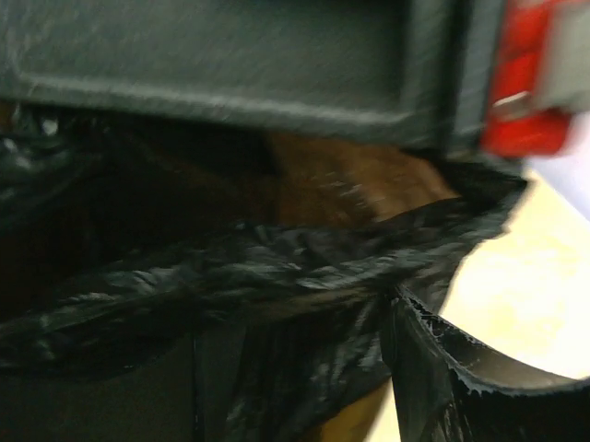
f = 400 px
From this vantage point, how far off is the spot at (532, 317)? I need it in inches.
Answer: About 19 inches.
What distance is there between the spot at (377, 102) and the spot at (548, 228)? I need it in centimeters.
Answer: About 65 centimeters.
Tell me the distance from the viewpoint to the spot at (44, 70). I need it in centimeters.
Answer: About 7 centimeters.
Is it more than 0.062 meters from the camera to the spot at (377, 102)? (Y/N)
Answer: N.
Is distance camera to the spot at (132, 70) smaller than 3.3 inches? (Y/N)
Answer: Y.
